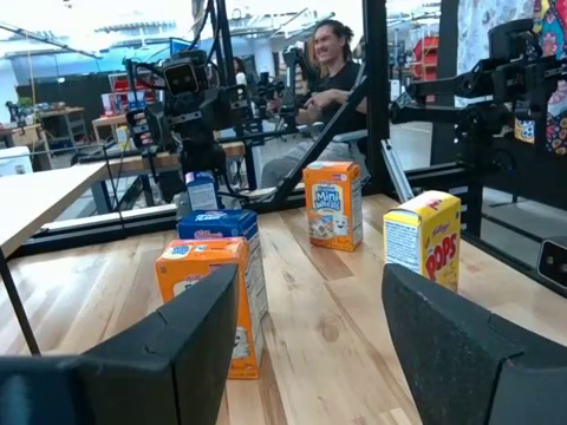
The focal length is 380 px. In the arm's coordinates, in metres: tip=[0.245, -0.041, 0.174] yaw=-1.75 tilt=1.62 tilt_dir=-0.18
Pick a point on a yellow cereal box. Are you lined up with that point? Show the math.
Yellow cereal box: at (422, 223)
Spot straight below the gripper: below the image
Offset right in the image ≈ 0.103 m
Offset up in the image ≈ 0.216 m
Image right, in the arm's axes = (cos(yaw), sin(yaw)) = (cos(-1.75), sin(-1.75)) = (-0.178, -0.984)
Image up, in the arm's axes = (-sin(yaw), cos(yaw)) = (0.984, -0.178)
Move = offset right × image right + offset up × image up = 0.103 × (-0.178, -0.984) + 0.216 × (0.984, -0.178) = (0.194, -0.140) m
New position = tip + move = (0.245, -0.041) + (0.194, -0.140) = (0.439, -0.181) m
Distance to move = √(0.194² + (-0.140)²) = 0.239 m
Lined up (within 0.02 m)? 0.239 ≥ 0.02, so no
